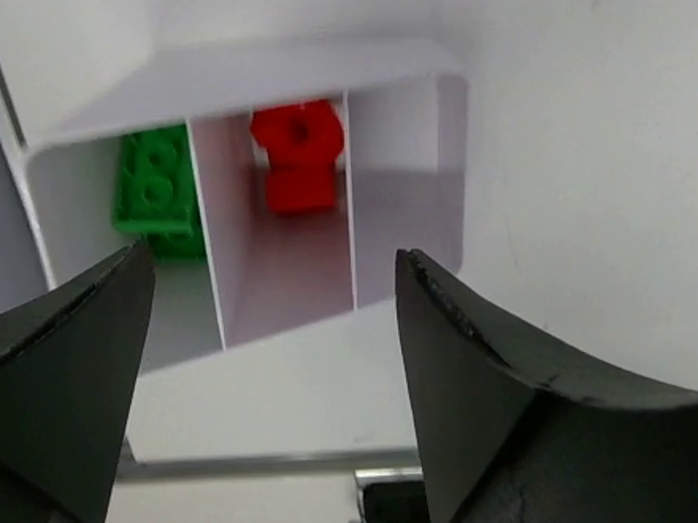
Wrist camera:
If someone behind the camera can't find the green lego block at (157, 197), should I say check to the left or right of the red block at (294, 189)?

left

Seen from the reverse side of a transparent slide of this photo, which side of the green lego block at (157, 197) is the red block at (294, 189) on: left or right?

left

